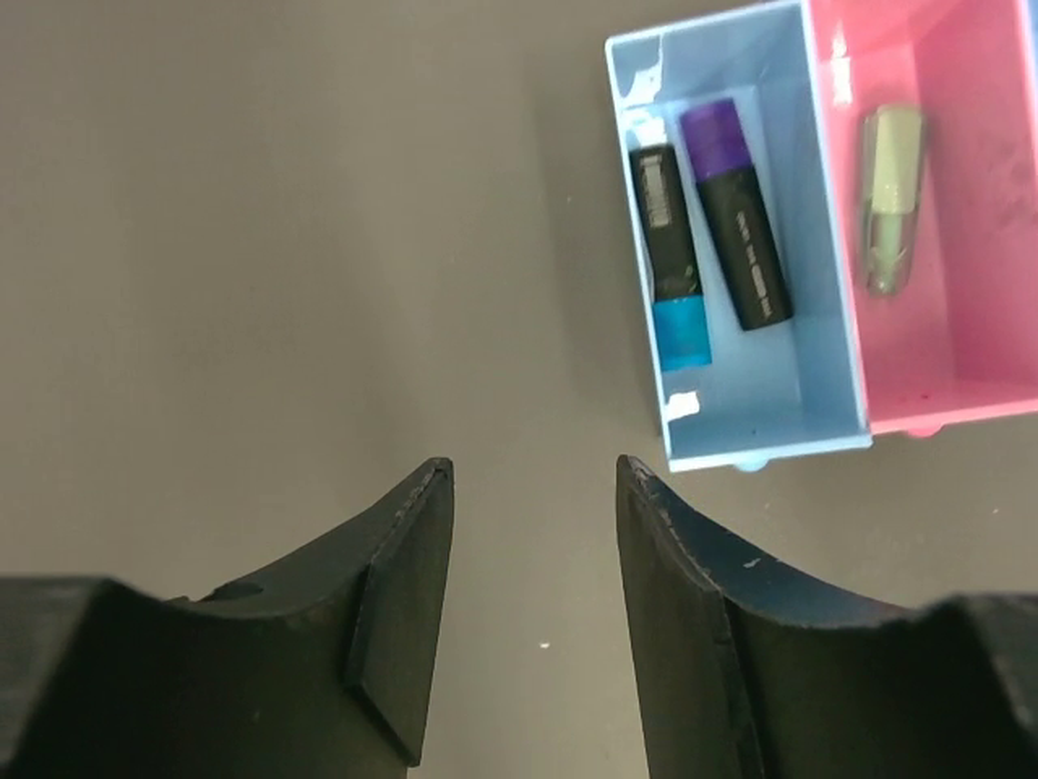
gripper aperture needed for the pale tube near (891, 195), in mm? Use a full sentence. To grasp the pale tube near (891, 195), the gripper must open about 25 mm.
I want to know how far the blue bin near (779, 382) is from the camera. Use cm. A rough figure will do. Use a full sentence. The camera sees the blue bin near (779, 382) at a depth of 30 cm.
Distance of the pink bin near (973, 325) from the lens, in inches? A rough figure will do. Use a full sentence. The estimated depth of the pink bin near (973, 325) from the camera is 11 in.
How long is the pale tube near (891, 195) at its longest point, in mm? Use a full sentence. Based on the photo, the length of the pale tube near (891, 195) is estimated at 84 mm.
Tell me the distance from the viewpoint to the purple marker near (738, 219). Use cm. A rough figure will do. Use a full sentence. The distance from the camera to the purple marker near (738, 219) is 29 cm.
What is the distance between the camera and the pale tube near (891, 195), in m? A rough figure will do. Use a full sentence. The distance from the camera to the pale tube near (891, 195) is 0.28 m.
